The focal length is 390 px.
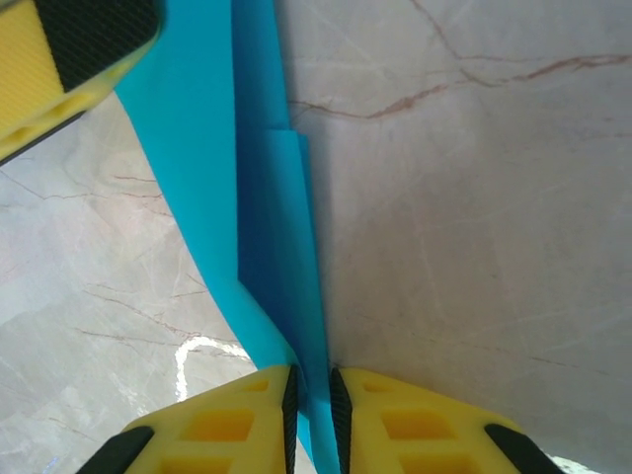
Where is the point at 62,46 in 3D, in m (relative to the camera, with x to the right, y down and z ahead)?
(-0.043, -0.033, 0.067)

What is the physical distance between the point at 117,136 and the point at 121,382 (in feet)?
0.296

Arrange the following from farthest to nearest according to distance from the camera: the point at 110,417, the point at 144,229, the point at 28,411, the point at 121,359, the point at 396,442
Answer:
the point at 28,411, the point at 110,417, the point at 121,359, the point at 144,229, the point at 396,442

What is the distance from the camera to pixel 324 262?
0.266 ft

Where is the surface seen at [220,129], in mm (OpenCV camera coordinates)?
(-17, -21, 73)

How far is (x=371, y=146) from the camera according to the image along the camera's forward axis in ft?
0.223

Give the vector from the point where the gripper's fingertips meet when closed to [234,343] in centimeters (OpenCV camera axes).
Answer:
(-2.2, -0.7, 1.0)

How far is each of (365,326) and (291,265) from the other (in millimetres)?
21

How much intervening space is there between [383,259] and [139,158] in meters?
0.063

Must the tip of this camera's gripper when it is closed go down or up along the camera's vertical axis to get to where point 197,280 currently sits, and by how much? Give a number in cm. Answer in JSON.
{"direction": "up", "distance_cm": 2.4}

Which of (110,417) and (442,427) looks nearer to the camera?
(442,427)

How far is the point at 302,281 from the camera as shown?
0.079 meters

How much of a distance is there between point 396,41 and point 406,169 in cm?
2.0

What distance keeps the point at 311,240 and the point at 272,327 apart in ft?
0.075

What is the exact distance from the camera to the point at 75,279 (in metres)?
0.127

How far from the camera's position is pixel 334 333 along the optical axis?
0.087 m

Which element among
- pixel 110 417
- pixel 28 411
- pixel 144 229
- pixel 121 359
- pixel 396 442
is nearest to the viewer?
pixel 396 442

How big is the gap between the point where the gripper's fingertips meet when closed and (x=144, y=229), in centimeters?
6.0

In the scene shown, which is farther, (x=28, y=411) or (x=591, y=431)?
(x=28, y=411)

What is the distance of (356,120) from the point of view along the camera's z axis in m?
0.067

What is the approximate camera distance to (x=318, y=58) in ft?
0.218

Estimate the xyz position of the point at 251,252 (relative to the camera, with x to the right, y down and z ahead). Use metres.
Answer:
(-0.012, 0.003, 0.080)

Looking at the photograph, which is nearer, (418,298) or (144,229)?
(418,298)

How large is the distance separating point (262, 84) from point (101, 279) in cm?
8.7

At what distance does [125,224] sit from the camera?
4.14 inches

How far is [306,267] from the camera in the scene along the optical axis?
3.07 inches

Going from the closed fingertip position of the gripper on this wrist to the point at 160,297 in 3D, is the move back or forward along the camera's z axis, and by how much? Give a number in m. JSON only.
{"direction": "forward", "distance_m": 0.017}
